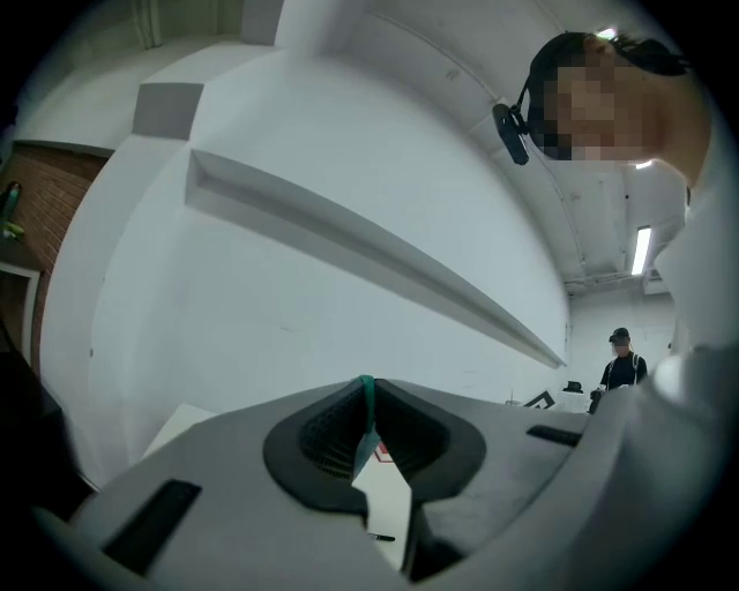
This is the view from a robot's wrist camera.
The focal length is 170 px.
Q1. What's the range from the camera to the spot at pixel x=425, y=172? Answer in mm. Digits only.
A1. 766

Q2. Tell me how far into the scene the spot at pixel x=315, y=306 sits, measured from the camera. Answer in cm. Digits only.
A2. 62.9

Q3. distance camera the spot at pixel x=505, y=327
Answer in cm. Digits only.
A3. 121.5

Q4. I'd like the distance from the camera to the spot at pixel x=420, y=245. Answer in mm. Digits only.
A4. 674

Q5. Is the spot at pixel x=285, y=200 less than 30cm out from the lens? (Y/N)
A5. N

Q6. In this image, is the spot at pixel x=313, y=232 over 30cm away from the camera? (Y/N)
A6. Y

